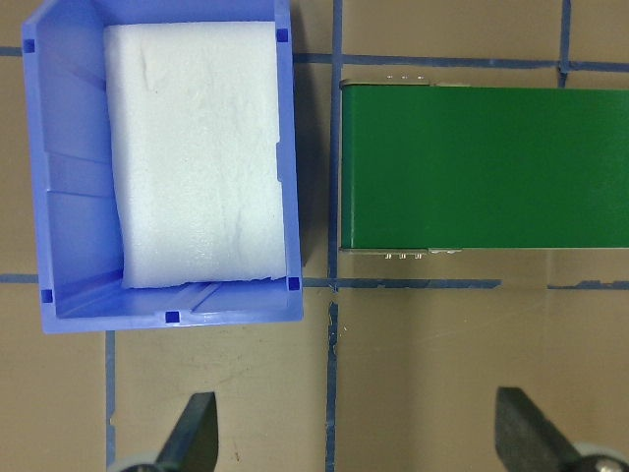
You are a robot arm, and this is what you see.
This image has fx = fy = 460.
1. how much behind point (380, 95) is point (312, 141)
0.070 m
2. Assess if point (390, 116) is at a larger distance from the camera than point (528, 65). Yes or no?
no
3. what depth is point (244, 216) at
0.456 m
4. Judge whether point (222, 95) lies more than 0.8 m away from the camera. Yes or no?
no
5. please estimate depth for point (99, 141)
0.433 m
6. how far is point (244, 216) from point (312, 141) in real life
0.110 m
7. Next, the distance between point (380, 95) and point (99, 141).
0.268 m
